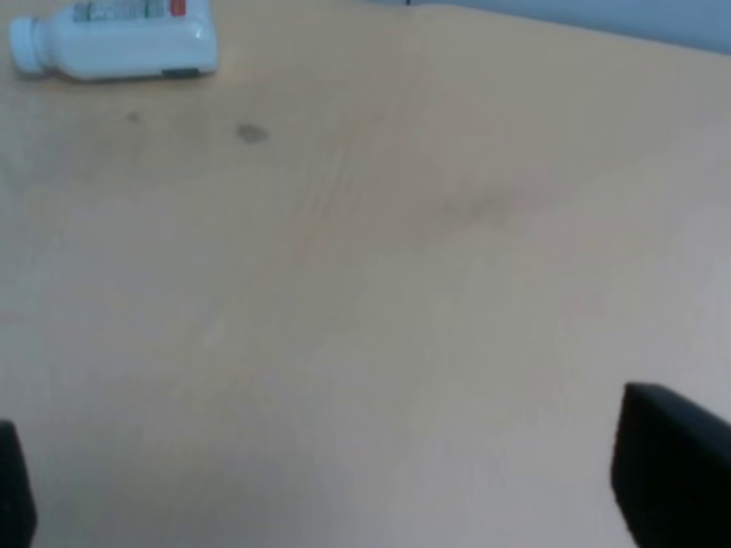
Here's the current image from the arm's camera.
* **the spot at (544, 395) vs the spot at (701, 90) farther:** The spot at (701, 90).
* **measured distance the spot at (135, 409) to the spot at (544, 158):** 0.33 m.
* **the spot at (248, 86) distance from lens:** 0.54 m.
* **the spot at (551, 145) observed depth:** 0.53 m.
